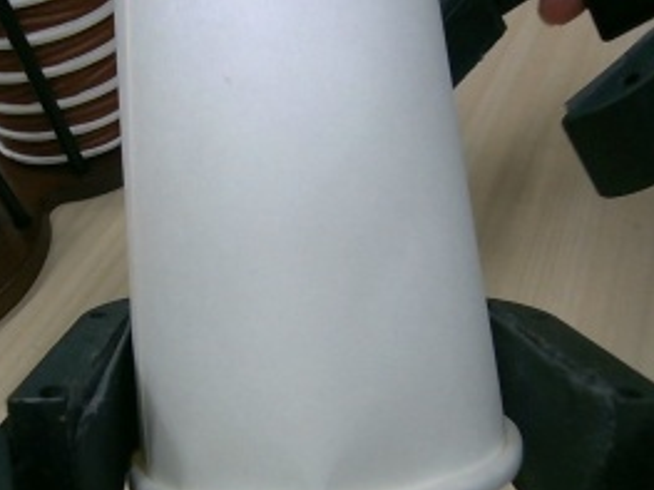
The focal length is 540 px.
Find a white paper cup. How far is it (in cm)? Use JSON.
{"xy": [329, 431], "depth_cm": 6.5}
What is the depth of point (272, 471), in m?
0.065
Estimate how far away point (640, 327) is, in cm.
18.8
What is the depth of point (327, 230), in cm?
6.7
